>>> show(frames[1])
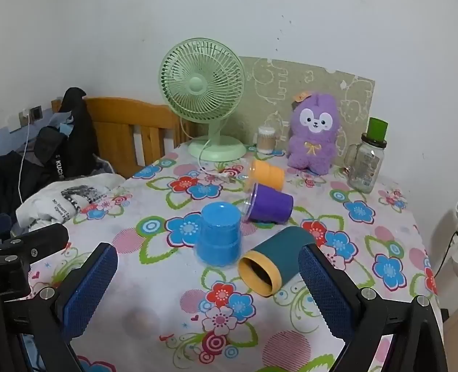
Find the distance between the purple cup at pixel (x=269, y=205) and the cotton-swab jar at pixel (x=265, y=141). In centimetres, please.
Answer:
33.6cm
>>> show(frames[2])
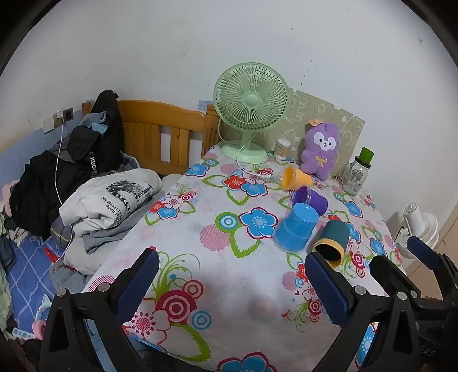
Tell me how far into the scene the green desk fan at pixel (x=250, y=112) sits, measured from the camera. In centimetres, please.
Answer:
44.2cm
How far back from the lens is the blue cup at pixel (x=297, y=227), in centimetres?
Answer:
28.4cm
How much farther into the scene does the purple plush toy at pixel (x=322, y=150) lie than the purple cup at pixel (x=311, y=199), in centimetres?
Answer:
18.8cm
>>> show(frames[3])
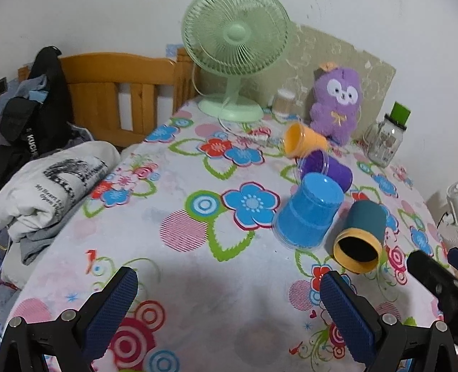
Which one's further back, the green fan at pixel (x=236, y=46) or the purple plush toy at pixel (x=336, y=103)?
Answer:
The purple plush toy
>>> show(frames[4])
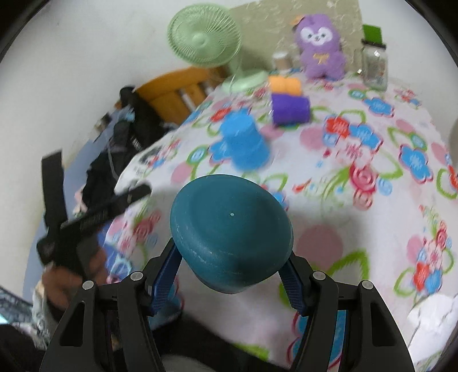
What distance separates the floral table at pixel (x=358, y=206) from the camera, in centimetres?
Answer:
18.1cm
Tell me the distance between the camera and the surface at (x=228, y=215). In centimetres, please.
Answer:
8.7cm
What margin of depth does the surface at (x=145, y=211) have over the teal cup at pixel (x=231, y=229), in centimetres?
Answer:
25.7cm
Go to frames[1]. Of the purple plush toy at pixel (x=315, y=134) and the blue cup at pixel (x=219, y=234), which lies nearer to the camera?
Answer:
The blue cup
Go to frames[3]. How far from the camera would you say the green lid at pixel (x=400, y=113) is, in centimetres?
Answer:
41.8cm
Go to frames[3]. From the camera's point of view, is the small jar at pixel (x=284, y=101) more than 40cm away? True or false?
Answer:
True
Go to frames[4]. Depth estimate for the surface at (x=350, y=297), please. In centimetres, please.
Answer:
5.8cm
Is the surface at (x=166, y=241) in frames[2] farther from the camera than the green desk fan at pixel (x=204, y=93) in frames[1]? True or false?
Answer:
False
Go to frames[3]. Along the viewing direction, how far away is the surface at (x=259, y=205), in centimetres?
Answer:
30.6cm
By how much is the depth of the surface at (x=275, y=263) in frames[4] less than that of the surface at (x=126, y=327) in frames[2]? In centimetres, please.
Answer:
7.9cm
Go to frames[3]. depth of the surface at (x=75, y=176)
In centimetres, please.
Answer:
40.3cm
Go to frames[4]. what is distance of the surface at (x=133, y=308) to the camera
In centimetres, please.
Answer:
5.1cm
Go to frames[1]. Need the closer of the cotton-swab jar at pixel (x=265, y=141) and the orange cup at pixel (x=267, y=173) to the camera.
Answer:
The orange cup
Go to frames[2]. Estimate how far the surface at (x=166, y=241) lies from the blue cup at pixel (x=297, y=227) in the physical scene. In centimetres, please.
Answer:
22.6cm
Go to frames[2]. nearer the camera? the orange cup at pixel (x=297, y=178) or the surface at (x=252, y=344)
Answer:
The surface at (x=252, y=344)
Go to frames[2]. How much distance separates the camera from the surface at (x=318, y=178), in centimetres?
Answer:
59.9cm
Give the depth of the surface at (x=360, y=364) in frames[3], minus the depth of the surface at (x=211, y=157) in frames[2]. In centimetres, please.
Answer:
-41.9cm
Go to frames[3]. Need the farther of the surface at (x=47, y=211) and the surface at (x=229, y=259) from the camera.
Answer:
The surface at (x=47, y=211)
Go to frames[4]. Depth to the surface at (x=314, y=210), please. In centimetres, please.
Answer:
20.6cm
